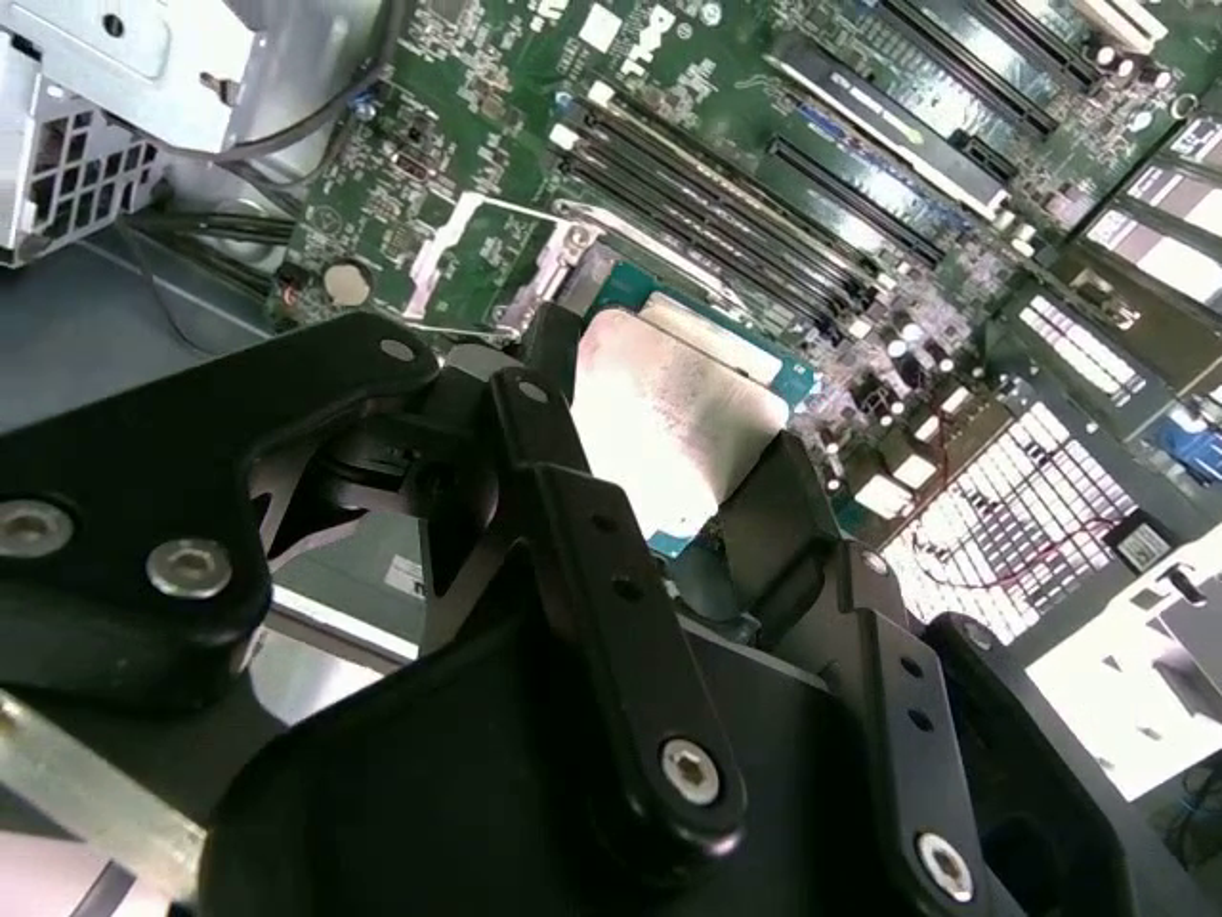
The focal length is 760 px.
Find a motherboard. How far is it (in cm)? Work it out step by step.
Location: (833, 176)
Opposite edges: (298, 225), (1079, 225)
Size in the image = 1079 - 298 = 781 px
Actual size ≈ 33.5 cm
Distance = focal length * actual size / size in the image = 760 * 33.5 / 781 = 32.6 cm
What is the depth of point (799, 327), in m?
0.346
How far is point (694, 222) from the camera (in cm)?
32.1
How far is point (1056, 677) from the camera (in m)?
0.250
